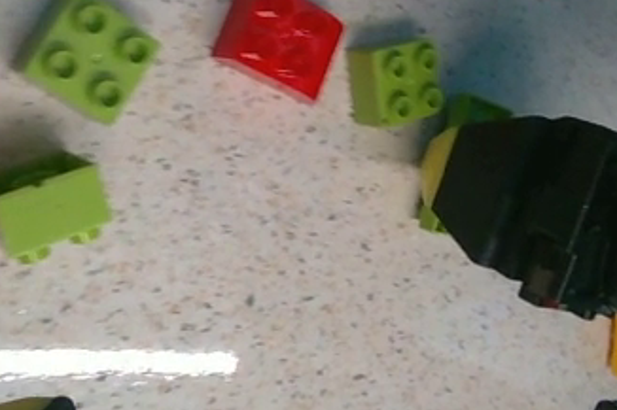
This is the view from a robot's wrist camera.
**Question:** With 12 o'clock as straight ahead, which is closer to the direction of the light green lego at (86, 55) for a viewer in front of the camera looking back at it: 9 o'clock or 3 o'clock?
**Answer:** 3 o'clock

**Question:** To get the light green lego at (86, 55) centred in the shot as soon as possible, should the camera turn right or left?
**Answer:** left

